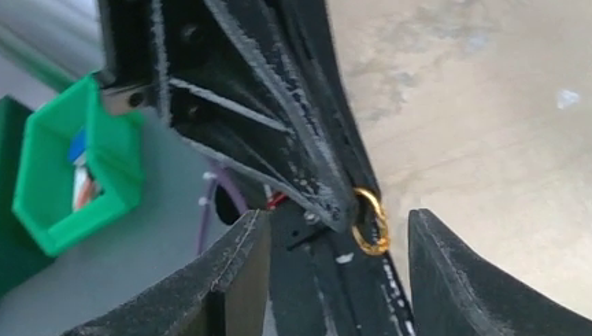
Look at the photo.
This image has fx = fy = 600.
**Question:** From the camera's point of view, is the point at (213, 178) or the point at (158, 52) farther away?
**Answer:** The point at (213, 178).

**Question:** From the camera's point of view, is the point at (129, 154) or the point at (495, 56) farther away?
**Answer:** The point at (129, 154).

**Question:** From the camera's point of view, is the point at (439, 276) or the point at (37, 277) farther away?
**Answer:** The point at (37, 277).

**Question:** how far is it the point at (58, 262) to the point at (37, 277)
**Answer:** Around 3.5 cm.

